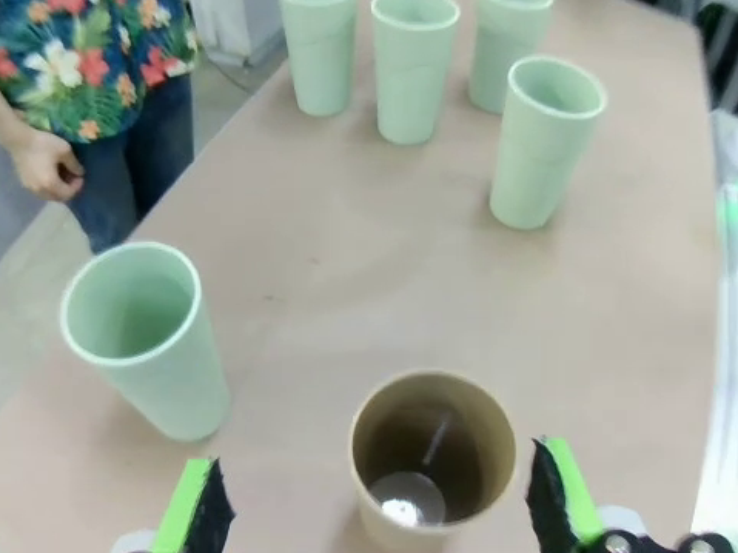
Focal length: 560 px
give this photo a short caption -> cups on a table, gripper view
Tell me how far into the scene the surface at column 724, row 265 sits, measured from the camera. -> approx. 736 millimetres
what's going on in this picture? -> a robot or hand-held gripper with green-marked fingers is over a beige table with a brown cup between its fingers, several pale green cups around, and a person in a floral shirt standing nearby.
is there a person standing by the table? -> yes, someone is standing at the upper left.
